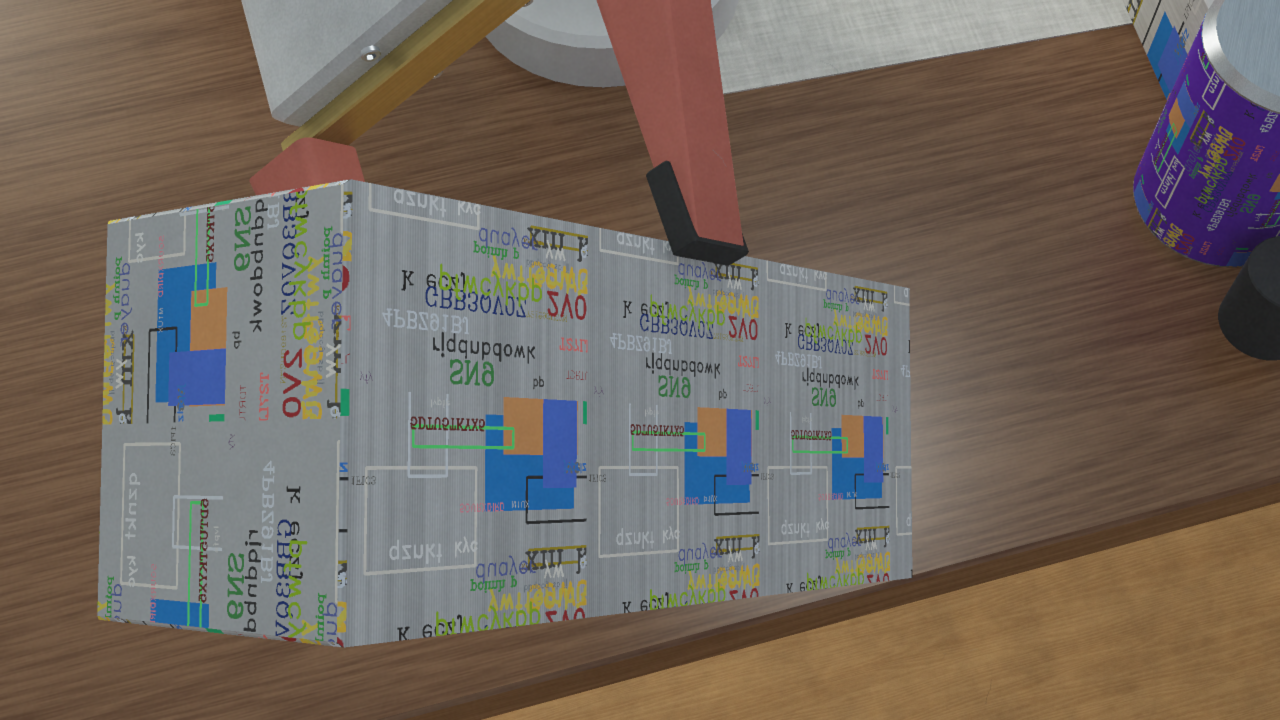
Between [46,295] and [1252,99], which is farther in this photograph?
[46,295]

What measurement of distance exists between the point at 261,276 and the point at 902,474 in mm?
191

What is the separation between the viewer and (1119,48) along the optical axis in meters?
0.730

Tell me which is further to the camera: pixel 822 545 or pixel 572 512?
pixel 822 545

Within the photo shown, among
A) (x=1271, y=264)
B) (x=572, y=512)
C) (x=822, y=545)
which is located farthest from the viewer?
(x=1271, y=264)

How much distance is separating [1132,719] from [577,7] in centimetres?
90.5

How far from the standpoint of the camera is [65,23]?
748 millimetres

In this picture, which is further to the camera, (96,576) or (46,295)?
(46,295)

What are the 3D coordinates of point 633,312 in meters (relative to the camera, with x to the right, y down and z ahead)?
(-0.001, -0.010, 0.303)

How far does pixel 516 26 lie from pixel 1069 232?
0.269 meters

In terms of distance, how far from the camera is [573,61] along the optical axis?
703 millimetres

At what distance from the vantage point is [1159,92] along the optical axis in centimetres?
71.6

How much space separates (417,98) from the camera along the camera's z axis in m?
0.721

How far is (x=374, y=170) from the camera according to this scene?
0.699 metres

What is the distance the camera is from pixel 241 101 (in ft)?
2.366

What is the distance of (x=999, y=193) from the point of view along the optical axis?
68.8 cm

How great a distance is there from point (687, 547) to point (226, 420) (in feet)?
0.332

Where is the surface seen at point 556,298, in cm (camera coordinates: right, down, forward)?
(-1.6, -1.2, 28.4)

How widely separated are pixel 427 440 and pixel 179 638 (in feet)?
1.219

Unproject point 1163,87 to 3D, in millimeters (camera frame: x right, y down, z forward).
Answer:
(248, -129, 713)

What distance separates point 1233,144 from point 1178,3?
11.5 cm

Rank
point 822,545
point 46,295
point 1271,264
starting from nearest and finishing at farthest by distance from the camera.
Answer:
point 822,545
point 1271,264
point 46,295

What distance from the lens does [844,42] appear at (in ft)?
2.406
